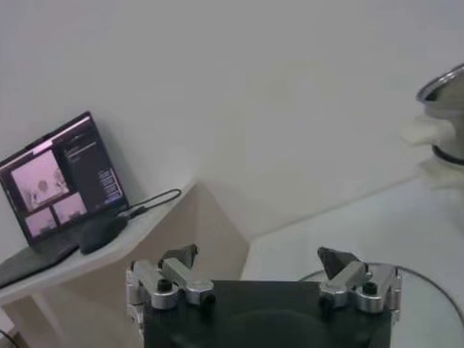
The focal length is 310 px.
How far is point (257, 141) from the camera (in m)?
0.719
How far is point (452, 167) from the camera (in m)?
0.359
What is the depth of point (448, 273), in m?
0.408
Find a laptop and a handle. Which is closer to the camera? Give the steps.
Laptop: at (62, 190), depth ~ 82.1 cm
Handle: at (427, 130), depth ~ 34.7 cm
Compare the depths: 34.7 < 82.1
Closer to the camera: handle
